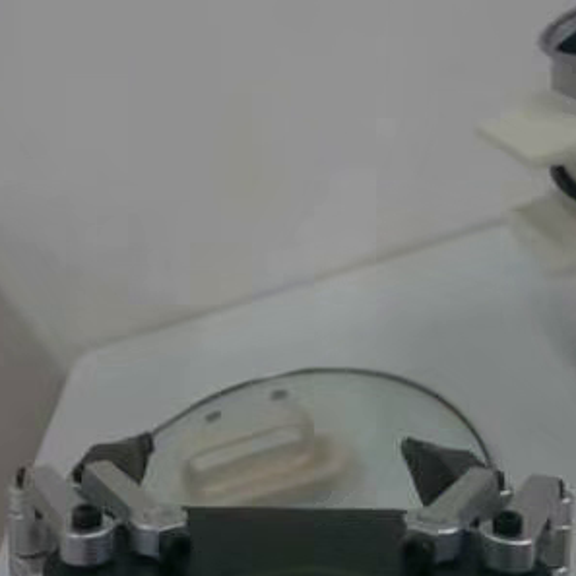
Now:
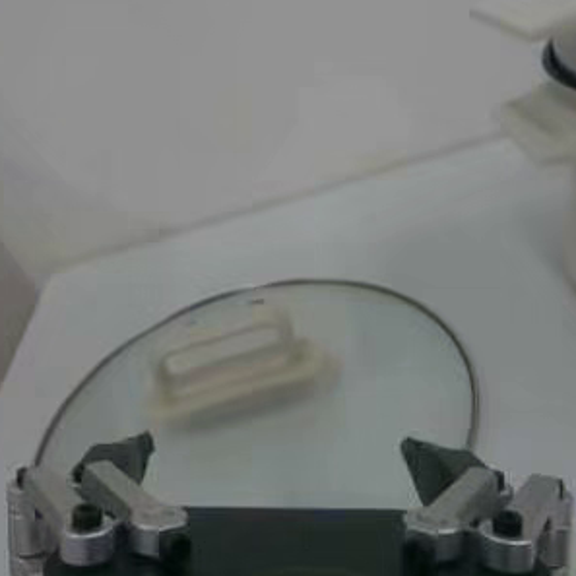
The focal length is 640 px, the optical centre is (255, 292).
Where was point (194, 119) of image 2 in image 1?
[217, 208]
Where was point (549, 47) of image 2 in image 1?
[556, 157]
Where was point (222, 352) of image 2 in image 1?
[247, 451]
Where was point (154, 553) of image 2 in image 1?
on the gripper
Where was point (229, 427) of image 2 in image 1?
hidden
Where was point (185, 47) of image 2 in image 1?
[207, 142]
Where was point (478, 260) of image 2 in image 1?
[496, 350]
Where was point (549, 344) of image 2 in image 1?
[571, 441]
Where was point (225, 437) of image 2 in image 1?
hidden
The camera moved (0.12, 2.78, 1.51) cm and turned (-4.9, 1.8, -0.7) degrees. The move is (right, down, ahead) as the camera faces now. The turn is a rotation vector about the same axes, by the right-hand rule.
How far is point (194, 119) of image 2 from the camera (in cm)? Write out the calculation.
Same point in image 1: (217, 208)
Lens distortion: small
Without the rotation = (217, 208) rotated by (4.9, -1.8, 0.7) degrees = (197, 151)
Disparity in y = 151 - 119 = 32 px
Pixels from centre = 151 - 292 = -141 px
Depth = (focal length * move down - pixels from centre * move ahead) / disparity = (640 * 2.78 - (-141) * 1.51) / 32 = (1779.2 - (-212.91)) / 32 = 1992.11 / 32 = 62.3 cm
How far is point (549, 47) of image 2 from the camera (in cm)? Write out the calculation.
Same point in image 1: (556, 157)
Lens distortion: small
Without the rotation = (556, 157) rotated by (4.9, -1.8, 0.7) degrees = (540, 105)
Disparity in y = 105 - 47 = 58 px
Pixels from centre = 105 - 292 = -187 px
Depth = (focal length * move down - pixels from centre * move ahead) / disparity = (640 * 2.78 - (-187) * 1.51) / 58 = (1779.2 - (-282.37)) / 58 = 2061.57 / 58 = 35.5 cm
